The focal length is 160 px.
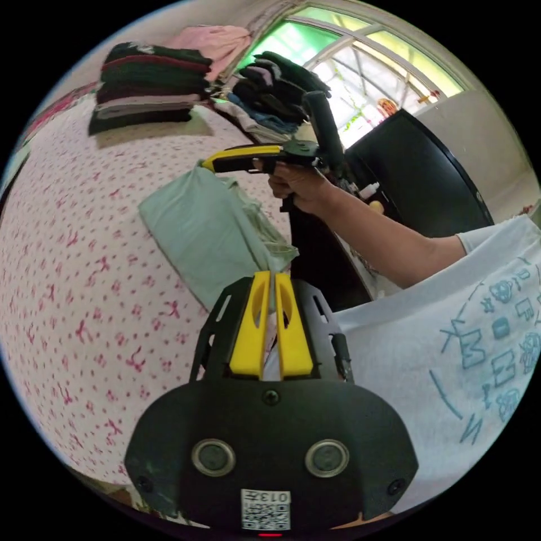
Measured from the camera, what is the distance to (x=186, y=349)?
21.1cm

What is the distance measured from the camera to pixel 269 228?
40.5cm

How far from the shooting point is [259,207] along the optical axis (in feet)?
1.289

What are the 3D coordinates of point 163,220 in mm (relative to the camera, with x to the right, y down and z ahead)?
(-200, -100, 239)

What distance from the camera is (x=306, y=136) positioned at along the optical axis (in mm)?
747

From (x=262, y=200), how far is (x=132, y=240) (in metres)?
0.356

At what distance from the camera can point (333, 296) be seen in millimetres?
864

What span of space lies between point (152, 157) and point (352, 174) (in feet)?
3.472

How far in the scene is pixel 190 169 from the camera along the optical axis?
32.4 centimetres

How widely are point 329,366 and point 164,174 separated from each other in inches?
17.68

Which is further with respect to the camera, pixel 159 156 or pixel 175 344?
pixel 159 156

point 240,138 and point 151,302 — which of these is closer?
point 151,302

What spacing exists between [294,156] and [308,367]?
0.749 feet

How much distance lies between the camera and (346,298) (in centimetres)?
79.1

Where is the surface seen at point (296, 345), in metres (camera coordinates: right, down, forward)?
(0.011, 0.033, 0.070)

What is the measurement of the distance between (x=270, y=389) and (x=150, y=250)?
288 mm

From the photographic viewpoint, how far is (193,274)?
9.91 inches

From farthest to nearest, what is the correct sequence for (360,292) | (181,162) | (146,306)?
(360,292) → (181,162) → (146,306)

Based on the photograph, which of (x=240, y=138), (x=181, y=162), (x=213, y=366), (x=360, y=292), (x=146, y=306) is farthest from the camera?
(x=360, y=292)

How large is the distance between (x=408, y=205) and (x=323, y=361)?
1.023 meters

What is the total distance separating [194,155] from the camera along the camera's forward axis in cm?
34.7

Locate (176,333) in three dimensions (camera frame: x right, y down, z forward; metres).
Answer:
(-0.152, 0.092, 0.211)

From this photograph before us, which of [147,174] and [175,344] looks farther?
[147,174]
